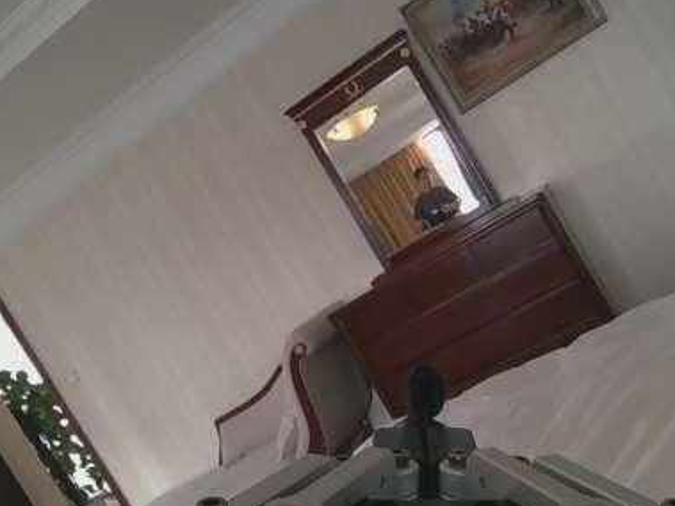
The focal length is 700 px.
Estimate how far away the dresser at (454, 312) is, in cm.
329.4
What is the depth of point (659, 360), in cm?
118.7
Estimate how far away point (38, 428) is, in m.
5.010
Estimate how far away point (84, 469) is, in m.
5.086
